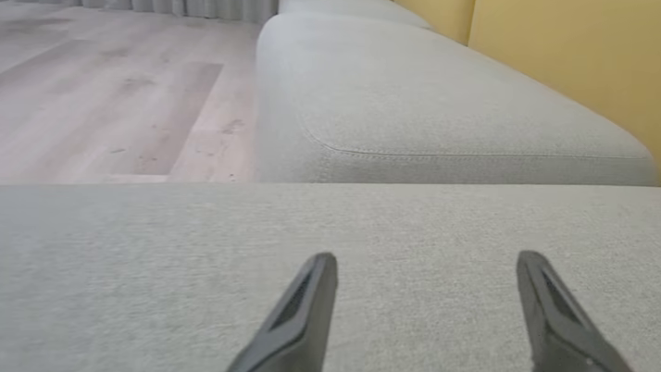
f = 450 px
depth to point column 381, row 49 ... 909 mm
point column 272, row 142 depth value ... 703 mm
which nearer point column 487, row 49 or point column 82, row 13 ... point column 487, row 49
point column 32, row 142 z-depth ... 1326 mm
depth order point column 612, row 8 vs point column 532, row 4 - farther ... point column 532, row 4
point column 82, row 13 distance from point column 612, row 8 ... 3113 mm
